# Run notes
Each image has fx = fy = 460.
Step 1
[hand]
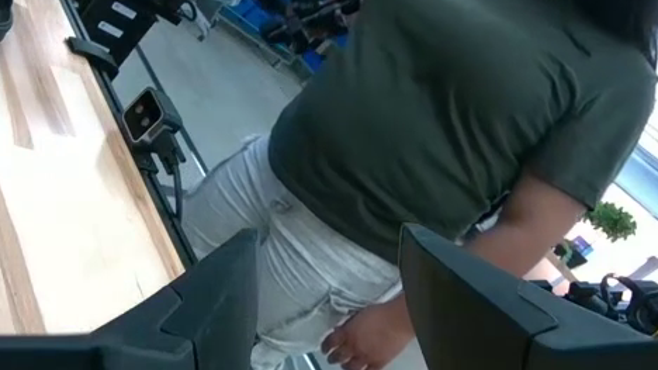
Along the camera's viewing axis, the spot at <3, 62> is 13.4 inches out.
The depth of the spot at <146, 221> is 13.6 inches.
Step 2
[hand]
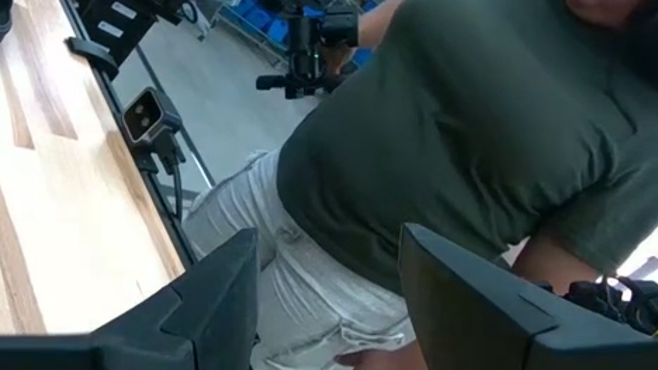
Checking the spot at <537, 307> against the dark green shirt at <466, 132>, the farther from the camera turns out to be the dark green shirt at <466, 132>.
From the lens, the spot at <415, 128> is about 20.9 inches away.
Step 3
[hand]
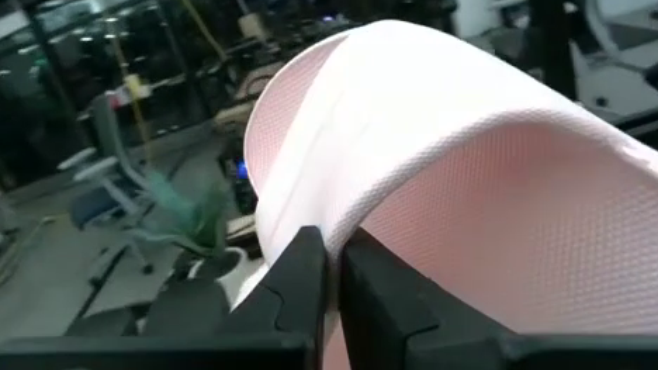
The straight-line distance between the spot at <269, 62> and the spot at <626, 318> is 124.2 inches.
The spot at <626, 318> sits 5.4 inches from the camera.
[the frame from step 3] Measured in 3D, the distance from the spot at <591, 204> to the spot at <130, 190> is 104.7 inches.
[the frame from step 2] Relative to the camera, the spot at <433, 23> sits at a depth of 20.6 inches.
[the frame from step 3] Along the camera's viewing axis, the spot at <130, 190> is 98.5 inches out.
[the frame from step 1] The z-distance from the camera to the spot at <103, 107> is 16.1 inches.
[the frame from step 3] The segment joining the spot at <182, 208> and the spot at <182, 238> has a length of 2.2 inches.
